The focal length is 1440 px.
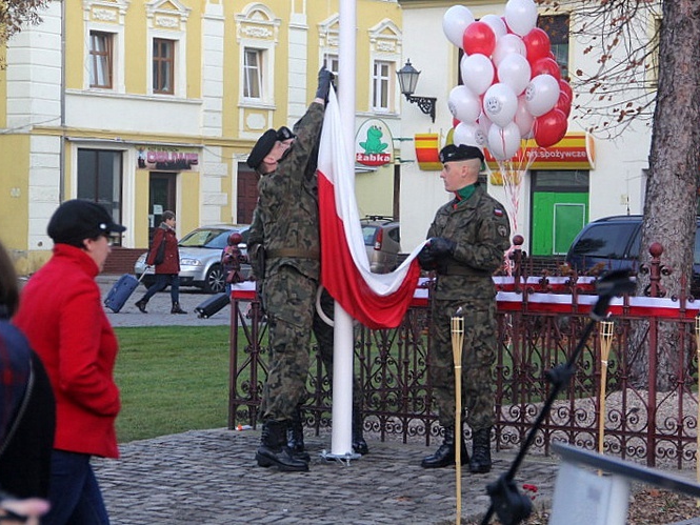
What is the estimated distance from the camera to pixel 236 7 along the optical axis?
147 feet

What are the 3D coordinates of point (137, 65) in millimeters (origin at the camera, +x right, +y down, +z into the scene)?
(-6263, -5798, 42462)

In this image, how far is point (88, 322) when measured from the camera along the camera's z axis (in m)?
5.07

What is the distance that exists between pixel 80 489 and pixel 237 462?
14.7ft

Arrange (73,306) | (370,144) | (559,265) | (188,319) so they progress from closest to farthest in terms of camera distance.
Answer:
(73,306), (559,265), (188,319), (370,144)

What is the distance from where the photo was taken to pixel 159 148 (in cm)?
4278

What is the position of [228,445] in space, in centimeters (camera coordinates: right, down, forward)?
(-85, 129, 1015)

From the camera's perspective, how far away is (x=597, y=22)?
30865 millimetres

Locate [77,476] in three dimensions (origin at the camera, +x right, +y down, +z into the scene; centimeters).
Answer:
(-95, 74, 501)

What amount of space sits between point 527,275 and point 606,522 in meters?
7.63

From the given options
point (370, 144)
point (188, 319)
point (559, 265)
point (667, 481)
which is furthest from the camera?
point (370, 144)

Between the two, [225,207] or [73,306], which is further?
[225,207]

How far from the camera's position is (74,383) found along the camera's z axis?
199 inches

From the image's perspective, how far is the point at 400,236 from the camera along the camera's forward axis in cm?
3413

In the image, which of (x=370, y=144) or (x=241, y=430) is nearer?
(x=241, y=430)

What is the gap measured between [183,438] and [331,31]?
38.3 meters

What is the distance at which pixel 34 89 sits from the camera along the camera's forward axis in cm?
3977

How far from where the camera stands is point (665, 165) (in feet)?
44.5

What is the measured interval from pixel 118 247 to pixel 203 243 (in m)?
8.36

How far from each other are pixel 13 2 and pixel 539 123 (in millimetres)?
12331

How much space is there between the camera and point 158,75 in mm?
43337

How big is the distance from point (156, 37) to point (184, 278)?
1288cm

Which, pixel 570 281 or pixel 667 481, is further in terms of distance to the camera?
pixel 570 281
